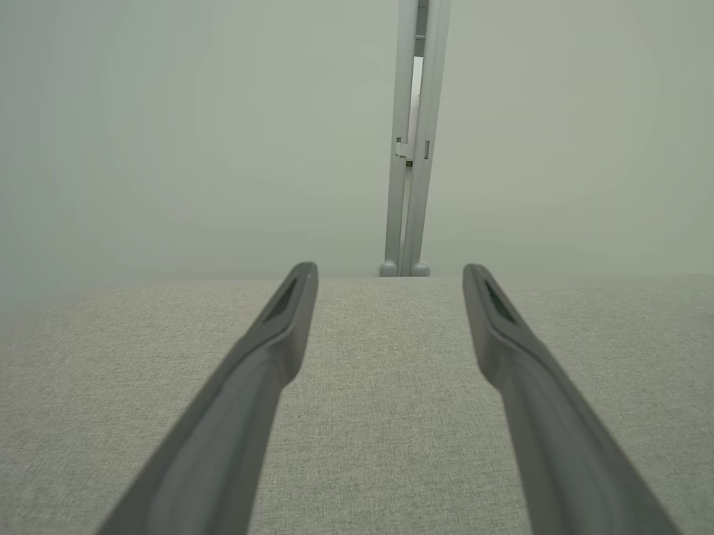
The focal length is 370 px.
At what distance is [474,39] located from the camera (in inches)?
23.88

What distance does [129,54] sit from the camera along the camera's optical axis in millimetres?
583

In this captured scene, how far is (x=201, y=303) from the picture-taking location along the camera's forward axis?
1.319ft

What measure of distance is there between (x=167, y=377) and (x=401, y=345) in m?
0.195

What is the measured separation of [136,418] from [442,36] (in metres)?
0.681

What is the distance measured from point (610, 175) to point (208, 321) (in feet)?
2.732

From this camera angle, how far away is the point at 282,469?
0.750ft

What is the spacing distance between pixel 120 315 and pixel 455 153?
0.603m

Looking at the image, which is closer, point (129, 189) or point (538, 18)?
point (538, 18)

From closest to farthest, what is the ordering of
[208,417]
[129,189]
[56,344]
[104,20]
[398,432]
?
[208,417]
[398,432]
[56,344]
[104,20]
[129,189]

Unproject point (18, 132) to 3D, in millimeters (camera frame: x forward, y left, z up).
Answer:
(617, 578, 231)

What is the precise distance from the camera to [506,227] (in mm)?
777

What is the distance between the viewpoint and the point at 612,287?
464mm

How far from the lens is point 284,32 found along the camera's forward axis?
58.9cm

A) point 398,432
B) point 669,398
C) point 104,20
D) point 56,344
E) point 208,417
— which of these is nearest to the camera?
point 208,417

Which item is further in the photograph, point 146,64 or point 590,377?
point 146,64

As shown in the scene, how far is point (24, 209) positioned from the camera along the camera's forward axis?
677 mm

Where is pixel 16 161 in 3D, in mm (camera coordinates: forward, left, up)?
(638, 598, 186)

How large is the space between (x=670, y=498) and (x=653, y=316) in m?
0.245

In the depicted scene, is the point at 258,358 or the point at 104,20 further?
the point at 104,20

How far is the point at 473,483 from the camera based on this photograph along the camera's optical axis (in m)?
0.221

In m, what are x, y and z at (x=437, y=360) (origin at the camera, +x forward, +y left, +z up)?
(0.315, -0.071, -0.081)

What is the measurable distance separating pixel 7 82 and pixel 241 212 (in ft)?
1.382
